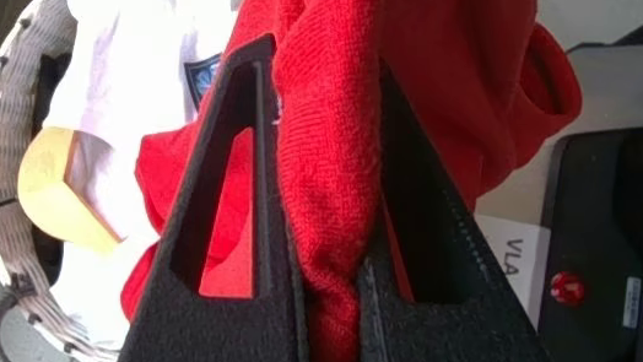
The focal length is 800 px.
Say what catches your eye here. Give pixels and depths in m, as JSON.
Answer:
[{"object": "laundry basket", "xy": [4, 134], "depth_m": 0.684}]

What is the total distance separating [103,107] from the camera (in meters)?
0.661

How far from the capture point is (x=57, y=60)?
730 millimetres

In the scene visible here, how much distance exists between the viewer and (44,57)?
2.365ft

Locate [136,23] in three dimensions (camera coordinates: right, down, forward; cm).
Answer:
(-15.8, -13.4, 65.8)

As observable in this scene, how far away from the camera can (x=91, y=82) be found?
660mm

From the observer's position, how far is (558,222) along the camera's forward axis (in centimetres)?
72.4

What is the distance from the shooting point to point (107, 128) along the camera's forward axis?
0.664 meters

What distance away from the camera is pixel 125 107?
660mm

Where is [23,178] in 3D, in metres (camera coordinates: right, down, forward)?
(-0.252, -0.002, 0.656)

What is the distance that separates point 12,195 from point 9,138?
5.2cm

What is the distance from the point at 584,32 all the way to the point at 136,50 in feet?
1.933

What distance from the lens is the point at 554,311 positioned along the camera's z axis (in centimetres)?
71.8
